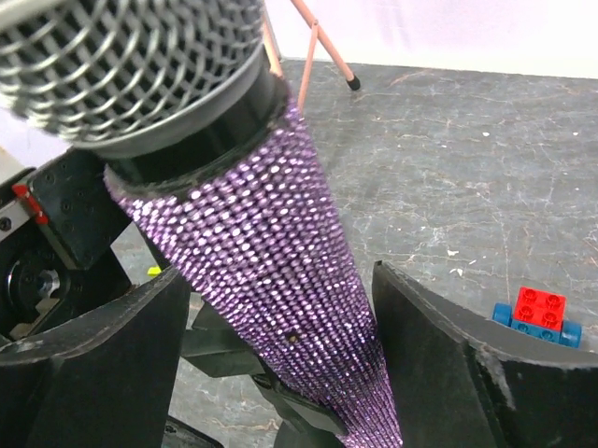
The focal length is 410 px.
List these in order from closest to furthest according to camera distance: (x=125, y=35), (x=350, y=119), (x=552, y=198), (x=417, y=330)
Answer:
(x=125, y=35)
(x=417, y=330)
(x=552, y=198)
(x=350, y=119)

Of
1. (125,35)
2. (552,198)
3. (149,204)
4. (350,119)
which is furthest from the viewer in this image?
(350,119)

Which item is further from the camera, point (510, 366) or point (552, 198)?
point (552, 198)

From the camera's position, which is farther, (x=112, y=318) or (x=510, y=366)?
(x=112, y=318)

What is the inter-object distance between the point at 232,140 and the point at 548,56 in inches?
26.87

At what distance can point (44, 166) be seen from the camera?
0.169 metres

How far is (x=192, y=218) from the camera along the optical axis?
73 mm

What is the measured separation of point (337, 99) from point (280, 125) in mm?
654

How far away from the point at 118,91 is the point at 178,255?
0.039 metres

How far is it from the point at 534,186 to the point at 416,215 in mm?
132

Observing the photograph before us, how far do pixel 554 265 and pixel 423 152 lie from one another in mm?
220

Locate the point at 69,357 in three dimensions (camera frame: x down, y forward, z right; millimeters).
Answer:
(22, 66, -39)

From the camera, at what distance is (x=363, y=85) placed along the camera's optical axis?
70.3 centimetres

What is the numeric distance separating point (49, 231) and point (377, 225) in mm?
367

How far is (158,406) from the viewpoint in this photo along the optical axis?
11.2 cm

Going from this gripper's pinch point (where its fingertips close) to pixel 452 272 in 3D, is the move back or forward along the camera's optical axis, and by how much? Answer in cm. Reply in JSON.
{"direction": "forward", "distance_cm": 26.4}

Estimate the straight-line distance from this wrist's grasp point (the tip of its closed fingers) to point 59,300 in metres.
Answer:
0.106

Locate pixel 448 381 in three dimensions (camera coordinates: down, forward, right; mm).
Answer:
(33, 85, 31)

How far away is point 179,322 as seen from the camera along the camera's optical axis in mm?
134

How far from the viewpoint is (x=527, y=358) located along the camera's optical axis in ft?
0.205

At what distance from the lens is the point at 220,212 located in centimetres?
7.3

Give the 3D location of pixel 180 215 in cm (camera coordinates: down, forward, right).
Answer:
(-0.2, 7.2, -2.1)

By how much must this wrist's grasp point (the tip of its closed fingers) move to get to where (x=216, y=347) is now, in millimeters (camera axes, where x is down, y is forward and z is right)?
(33, 13, -27)

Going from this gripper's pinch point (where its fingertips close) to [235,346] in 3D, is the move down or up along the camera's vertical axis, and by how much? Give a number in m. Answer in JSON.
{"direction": "down", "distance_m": 0.031}

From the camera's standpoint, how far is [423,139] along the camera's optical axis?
1.849 feet

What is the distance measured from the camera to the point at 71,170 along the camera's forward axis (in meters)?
0.179

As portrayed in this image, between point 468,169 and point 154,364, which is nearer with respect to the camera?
point 154,364
